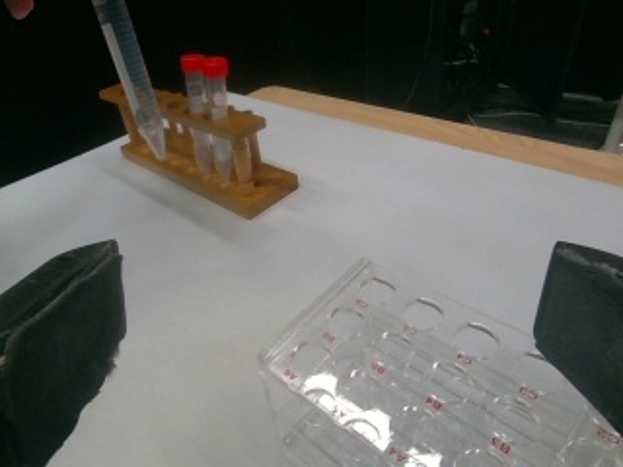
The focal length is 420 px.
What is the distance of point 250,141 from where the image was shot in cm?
40.5

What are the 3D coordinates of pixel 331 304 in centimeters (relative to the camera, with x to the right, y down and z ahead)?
(0.9, 3.3, 19.6)

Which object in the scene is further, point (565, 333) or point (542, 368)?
point (542, 368)

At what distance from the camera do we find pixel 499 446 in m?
0.143

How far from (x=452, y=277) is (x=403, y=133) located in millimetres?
279

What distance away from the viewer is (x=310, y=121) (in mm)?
547

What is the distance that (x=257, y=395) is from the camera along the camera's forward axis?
24.2 cm

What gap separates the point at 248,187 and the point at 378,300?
218 mm

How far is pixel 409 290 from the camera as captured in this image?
0.659ft

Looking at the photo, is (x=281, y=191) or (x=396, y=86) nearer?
(x=281, y=191)

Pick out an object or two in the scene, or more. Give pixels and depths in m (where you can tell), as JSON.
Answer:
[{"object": "wooden rack", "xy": [205, 176], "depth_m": 0.420}, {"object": "clear rack", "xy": [417, 388]}]

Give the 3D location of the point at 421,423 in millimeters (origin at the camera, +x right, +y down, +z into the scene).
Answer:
(38, 67, 151)

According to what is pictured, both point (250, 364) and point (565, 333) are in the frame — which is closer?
point (565, 333)

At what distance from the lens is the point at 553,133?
5.695ft

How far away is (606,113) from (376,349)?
6.920 ft

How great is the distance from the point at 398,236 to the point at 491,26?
1938 millimetres

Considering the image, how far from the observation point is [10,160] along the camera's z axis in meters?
0.887

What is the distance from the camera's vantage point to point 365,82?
158.3 cm
